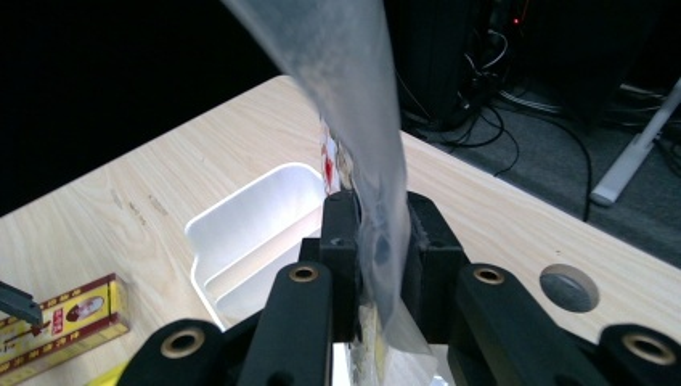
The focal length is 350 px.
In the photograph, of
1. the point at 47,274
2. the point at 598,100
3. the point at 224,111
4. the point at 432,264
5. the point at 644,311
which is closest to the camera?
the point at 432,264

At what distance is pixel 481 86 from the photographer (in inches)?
59.89

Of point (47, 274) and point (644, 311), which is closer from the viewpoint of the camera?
point (644, 311)

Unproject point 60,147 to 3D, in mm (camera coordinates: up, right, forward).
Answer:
(122, -748, 924)

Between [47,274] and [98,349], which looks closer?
[98,349]

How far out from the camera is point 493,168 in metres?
1.39

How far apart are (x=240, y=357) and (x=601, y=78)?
5.159 ft

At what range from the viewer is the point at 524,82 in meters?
1.64

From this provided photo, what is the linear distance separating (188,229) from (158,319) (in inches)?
4.57

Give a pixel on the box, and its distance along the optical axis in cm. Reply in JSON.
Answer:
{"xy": [65, 317], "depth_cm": 32.4}

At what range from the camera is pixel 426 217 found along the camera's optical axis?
0.09 metres

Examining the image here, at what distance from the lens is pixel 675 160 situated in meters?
1.30

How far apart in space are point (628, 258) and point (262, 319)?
1.338 ft

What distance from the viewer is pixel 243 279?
30.8 cm

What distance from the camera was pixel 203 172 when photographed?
480mm

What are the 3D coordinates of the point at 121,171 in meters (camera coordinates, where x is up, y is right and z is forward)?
(0.031, -0.315, 0.499)

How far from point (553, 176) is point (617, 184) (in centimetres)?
19.6

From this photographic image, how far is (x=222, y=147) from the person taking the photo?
51.5 cm
